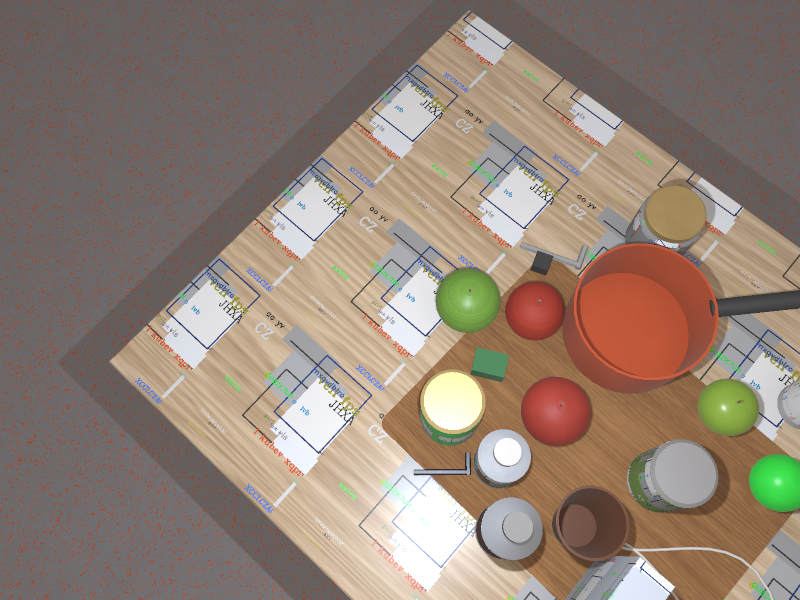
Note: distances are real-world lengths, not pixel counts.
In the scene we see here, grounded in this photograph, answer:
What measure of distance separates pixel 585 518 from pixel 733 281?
0.374 m

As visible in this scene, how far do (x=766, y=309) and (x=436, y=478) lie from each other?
1.449 feet

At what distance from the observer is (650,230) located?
97.0 cm

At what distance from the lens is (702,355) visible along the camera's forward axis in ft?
2.990

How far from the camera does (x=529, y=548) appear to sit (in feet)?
2.690

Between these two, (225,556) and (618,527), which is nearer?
(618,527)

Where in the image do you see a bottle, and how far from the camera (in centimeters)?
(509,529), 78.8 centimeters

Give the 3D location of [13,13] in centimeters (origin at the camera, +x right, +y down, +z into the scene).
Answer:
(-96.7, -71.7, 196.1)

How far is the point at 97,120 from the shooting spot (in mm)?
1861

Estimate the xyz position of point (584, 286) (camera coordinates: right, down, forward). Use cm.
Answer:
(24.4, -1.8, 103.6)

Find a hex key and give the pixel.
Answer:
(558, 257)

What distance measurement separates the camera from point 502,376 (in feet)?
3.207

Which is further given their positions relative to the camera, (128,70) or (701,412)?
(128,70)

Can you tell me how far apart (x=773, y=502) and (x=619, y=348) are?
25.0cm

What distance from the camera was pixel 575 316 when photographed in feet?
3.050

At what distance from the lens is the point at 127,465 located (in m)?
1.612

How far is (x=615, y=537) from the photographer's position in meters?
0.872

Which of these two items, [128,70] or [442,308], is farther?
[128,70]

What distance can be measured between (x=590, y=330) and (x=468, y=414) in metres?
0.235
